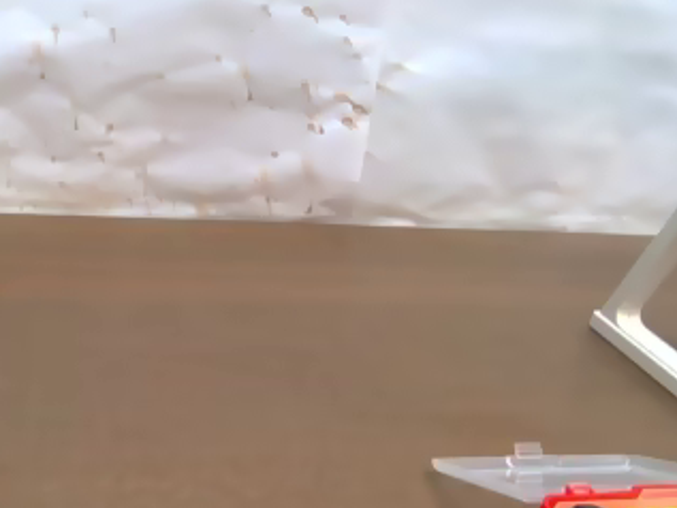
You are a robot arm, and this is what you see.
How far is it from the surface at (515, 291) over to the surface at (65, 297)?
A. 258 mm
B. 521 mm
C. 367 mm
=> C.
What's the as-the-crow-flies distance from the surface at (620, 88) to the surface at (340, 295)?
A. 529 mm
B. 367 mm
=> B.
How far off is the surface at (323, 195) from the surface at (193, 137)?
A. 94 mm
B. 136 mm
C. 45 mm
D. 65 mm
=> B.
Which is more close to camera, the surface at (193, 137) or the surface at (620, 88)?
A. the surface at (620, 88)
B. the surface at (193, 137)
=> B.
1000 mm: is the surface at (65, 297) farther than that from the camera?
A. No
B. Yes
=> A.
Let me know the depth of the surface at (340, 295).
A. 549 mm
B. 1006 mm
=> A.
Range to the surface at (323, 195)?
A. 662 mm
B. 316 mm
=> A.
